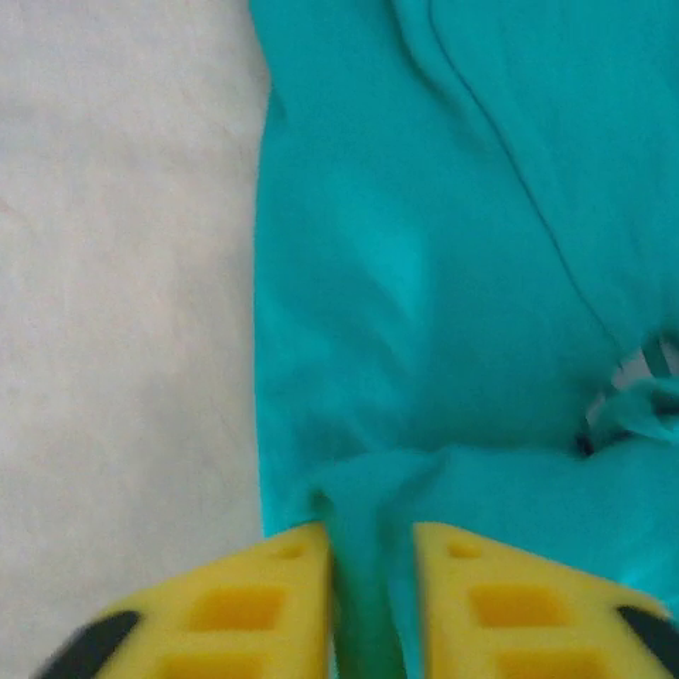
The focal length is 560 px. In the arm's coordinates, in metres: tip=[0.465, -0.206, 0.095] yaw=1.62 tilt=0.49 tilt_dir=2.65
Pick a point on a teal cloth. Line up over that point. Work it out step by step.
Teal cloth: pixel (515, 191)
Spot straight below the gripper: (375, 551)
Gap right in the picture: about 0.055 m
Gap up in the picture: about 0.073 m
Picture right, in the arm's axes = (cos(yaw), sin(yaw)) = (cos(1.62), sin(1.62)) = (-0.049, 0.999)
Picture up, in the arm's axes = (-sin(yaw), cos(yaw)) = (-0.999, -0.049)
Move = gap right * picture right + gap up * picture up = 0.055 * (-0.049, 0.999) + 0.073 * (-0.999, -0.049) = (-0.076, 0.051) m
New position = tip + move = (0.465, -0.206) + (-0.076, 0.051) = (0.389, -0.155) m
Length of the move = sqrt((-0.076)^2 + 0.051^2) = 0.092 m
Lined up already (within 0.02 m)? 0.092 >= 0.02, so no
